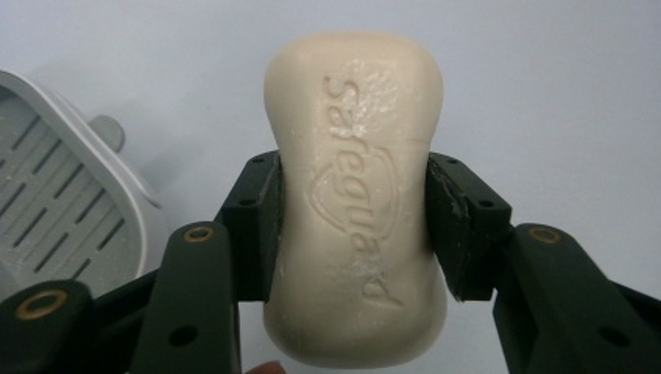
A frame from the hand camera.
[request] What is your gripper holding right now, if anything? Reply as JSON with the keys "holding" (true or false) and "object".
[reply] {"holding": true, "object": "cream-coloured bar of soap"}
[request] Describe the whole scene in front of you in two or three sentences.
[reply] A cream-coloured bar of soap with the word Safeguard pressed into it is held between two dark gripper fingers. A grey slotted dish is partly visible at the left, on a plain pale surface. A small bit of something reddish shows at the bottom edge.
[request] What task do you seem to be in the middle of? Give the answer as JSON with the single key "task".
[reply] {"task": "handling a bar of soap, possibly moving it to or from the slotted dish"}
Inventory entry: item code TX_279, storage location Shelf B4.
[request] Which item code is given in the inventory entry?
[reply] The item code is TX_279.
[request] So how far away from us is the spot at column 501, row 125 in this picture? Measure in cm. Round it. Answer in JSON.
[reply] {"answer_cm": 20}
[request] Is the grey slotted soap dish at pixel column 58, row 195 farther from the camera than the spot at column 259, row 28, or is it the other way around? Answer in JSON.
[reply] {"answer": "spot at column 259, row 28"}
